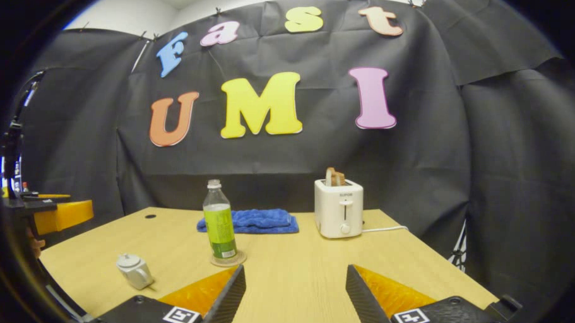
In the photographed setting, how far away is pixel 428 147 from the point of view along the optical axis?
2.208ft

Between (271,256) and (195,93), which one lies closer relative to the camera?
(271,256)

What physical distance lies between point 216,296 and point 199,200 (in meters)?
0.90

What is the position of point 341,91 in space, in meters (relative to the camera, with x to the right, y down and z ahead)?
(0.216, -0.332, 0.767)

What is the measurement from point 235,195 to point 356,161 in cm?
53.7

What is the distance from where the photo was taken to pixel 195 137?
0.90m

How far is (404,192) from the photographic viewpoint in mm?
712

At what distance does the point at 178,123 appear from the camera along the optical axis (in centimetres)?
93.2

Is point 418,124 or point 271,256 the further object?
point 418,124

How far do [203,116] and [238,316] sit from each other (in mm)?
919

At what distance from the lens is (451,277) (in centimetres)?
23.1

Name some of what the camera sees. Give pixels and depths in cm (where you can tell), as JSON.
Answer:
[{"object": "round coaster", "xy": [230, 262], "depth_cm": 40.4}, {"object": "teapot", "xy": [134, 270]}]

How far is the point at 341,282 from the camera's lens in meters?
0.31

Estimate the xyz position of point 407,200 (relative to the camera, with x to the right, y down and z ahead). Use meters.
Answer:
(0.489, 0.173, 0.708)

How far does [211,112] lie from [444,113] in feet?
3.44

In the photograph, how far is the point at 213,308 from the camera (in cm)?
7.4

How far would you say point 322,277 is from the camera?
1.112 feet

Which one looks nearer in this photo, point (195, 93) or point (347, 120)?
point (347, 120)
